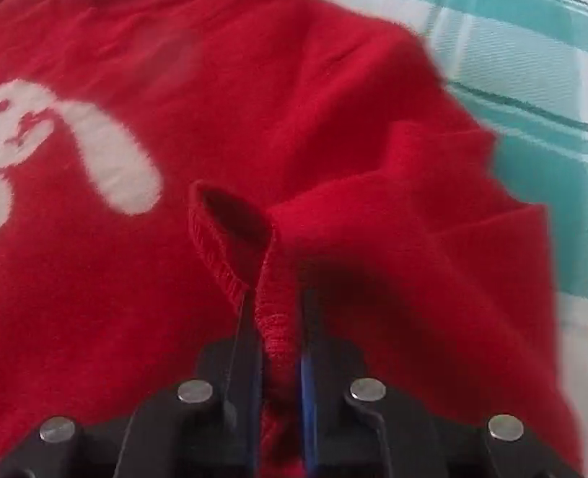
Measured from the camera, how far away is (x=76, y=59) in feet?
0.678

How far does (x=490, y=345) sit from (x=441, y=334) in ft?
0.048

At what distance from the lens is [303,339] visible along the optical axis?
9.7 centimetres

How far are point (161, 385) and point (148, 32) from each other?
18.5 cm

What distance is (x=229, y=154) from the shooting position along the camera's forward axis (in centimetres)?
16.9

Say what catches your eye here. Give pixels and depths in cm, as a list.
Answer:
- red sweater [99,214]: 15.5 cm

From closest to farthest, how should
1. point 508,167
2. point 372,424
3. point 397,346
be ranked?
point 372,424
point 397,346
point 508,167

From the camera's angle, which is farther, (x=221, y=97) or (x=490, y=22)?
(x=490, y=22)

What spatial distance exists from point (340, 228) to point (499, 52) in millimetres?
171

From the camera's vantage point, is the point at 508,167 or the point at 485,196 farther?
the point at 508,167

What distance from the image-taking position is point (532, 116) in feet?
0.608

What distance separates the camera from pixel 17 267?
5.54 inches

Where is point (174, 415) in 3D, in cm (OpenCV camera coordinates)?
(-2.0, 3.1, 7.1)

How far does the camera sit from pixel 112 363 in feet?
0.409

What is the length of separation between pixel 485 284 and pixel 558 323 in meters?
0.043

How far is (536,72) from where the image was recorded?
0.662 ft

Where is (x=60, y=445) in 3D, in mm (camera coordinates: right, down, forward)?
(-38, 36, 61)

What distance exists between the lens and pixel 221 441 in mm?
70
